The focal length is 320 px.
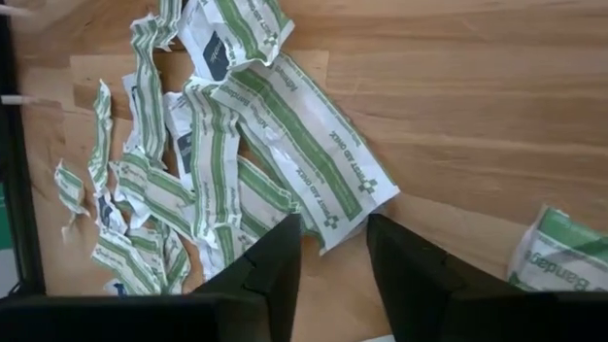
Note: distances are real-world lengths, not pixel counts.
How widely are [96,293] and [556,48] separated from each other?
0.387m

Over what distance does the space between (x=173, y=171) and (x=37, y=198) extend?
335mm

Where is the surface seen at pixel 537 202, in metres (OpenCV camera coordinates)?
(0.062, 0.008, 0.082)

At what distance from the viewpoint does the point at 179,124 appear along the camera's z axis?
7.02 inches

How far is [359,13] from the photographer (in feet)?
0.347

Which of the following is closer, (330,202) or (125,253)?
(330,202)

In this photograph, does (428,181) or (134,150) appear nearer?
(428,181)

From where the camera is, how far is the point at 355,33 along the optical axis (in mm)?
107

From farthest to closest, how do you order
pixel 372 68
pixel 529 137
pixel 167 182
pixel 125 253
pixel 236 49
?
pixel 125 253 → pixel 167 182 → pixel 236 49 → pixel 372 68 → pixel 529 137

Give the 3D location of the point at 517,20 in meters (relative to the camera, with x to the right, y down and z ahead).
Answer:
(0.055, -0.039, 0.079)

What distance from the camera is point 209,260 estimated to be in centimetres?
17.5

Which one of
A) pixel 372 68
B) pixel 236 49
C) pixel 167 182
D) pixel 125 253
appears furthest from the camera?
pixel 125 253

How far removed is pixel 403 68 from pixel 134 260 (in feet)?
0.764

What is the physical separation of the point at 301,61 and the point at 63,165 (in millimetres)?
316

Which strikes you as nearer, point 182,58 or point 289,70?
point 289,70

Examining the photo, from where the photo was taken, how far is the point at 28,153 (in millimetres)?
397

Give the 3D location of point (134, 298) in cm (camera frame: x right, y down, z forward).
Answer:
(-1.9, 1.4, 3.5)

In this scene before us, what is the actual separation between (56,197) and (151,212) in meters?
0.227

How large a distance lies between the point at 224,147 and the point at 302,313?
85 millimetres

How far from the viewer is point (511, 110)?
83 mm

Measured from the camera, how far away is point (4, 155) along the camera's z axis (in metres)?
0.430

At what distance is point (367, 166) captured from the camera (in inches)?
4.24

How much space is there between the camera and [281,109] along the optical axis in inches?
5.02
